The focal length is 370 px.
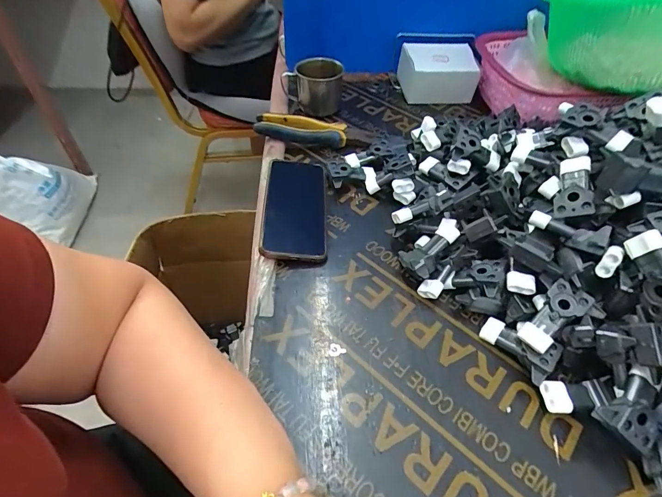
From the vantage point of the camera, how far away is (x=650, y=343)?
28.3 cm

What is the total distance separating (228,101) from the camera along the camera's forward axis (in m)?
1.04

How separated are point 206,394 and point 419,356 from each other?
194 millimetres

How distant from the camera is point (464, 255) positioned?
0.39m

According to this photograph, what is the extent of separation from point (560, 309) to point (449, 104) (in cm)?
43.5

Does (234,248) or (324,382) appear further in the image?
(234,248)

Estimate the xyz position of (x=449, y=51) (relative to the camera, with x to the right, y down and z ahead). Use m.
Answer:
(0.208, -0.346, 0.653)

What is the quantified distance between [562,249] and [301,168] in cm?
32.7

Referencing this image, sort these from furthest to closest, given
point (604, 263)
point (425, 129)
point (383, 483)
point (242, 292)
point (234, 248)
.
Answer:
point (242, 292) > point (234, 248) > point (425, 129) > point (604, 263) > point (383, 483)

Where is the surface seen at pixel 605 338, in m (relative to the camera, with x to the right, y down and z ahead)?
(0.224, 0.073, 0.303)

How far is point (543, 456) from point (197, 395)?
11.09 inches

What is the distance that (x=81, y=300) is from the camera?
29.6cm

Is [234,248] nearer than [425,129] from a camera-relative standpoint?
No

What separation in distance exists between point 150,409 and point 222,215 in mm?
456

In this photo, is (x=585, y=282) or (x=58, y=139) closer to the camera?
(x=585, y=282)

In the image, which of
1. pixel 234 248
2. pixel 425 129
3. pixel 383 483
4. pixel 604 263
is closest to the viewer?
pixel 383 483

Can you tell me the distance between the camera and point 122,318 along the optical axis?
12.53 inches

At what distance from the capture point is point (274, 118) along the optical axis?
54.4 cm

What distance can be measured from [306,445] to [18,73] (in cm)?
138.9

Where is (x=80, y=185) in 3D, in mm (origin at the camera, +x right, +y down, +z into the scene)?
(-892, -225, 1320)

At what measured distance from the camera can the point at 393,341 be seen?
1.196 feet

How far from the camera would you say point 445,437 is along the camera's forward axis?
31.2cm

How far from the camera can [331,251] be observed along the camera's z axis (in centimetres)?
43.1
